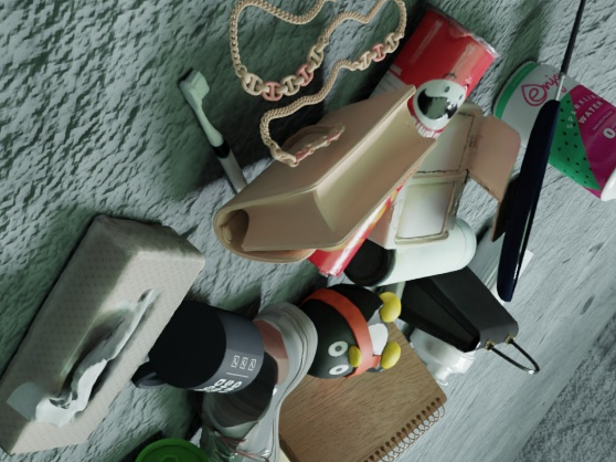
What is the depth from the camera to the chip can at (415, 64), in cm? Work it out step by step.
Edge pixels: (467, 29), (309, 260)
Real size across the line of sight ≈ 23.8 cm
Size in pixels = √((467 - 309)² + (260 - 29)²) = 280 px
Focal length ≈ 1010 px
Depth = focal length · real size / size in pixels = 1010 · 23.8 / 280 = 85.8 cm
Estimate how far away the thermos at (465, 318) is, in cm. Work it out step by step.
Edge pixels: (489, 227), (532, 374)
Real size across the line of sight ≈ 21.5 cm
Size in pixels = √((532 - 489)² + (374 - 227)²) = 153 px
Depth = focal length · real size / size in pixels = 1010 · 21.5 / 153 = 141.9 cm
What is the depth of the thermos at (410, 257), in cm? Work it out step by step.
Edge pixels: (344, 272), (476, 239)
Real size across the line of sight ≈ 14.8 cm
Size in pixels = √((476 - 344)² + (272 - 239)²) = 136 px
Depth = focal length · real size / size in pixels = 1010 · 14.8 / 136 = 109.9 cm
